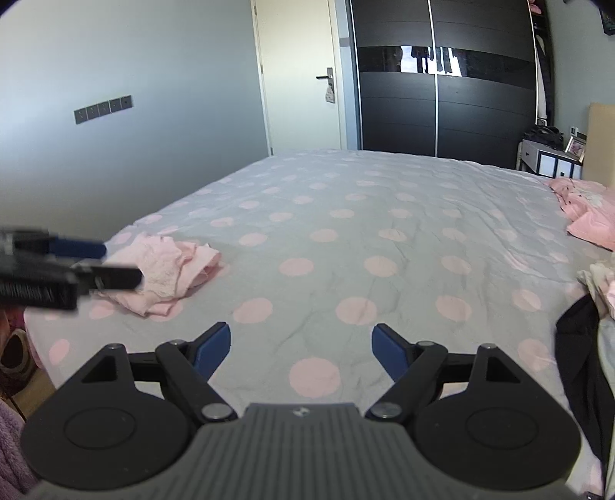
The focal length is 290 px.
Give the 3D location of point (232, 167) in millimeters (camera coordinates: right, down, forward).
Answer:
(-645, -831, 2454)

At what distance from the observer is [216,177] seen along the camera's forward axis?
2.32 m

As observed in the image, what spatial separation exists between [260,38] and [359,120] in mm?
1338

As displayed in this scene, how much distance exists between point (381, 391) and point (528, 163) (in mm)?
1893

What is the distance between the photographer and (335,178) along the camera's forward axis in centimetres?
116.1

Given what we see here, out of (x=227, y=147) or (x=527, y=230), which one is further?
(x=227, y=147)

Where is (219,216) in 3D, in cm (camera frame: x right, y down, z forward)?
(-28.2, -14.3, 92.2)

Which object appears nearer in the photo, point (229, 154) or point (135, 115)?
point (135, 115)

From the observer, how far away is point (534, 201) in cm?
85.7

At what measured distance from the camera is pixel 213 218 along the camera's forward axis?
0.91 meters

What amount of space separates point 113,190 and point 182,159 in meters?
0.61

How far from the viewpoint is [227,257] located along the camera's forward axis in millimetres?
689

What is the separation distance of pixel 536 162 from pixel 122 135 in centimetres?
258.5

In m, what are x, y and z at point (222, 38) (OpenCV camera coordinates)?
(-0.716, -1.931, 1.896)

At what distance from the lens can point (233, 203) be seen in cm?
101.8

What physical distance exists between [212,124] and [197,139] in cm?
20.8

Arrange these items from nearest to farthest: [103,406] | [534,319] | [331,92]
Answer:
[103,406] → [534,319] → [331,92]

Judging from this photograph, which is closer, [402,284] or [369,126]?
[402,284]

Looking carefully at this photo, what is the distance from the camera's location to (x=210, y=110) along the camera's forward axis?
2051 mm

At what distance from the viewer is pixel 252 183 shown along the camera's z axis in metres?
1.21

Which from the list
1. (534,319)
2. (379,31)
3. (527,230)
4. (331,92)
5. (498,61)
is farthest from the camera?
(331,92)

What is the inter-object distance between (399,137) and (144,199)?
210.2cm

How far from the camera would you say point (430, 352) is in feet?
0.27
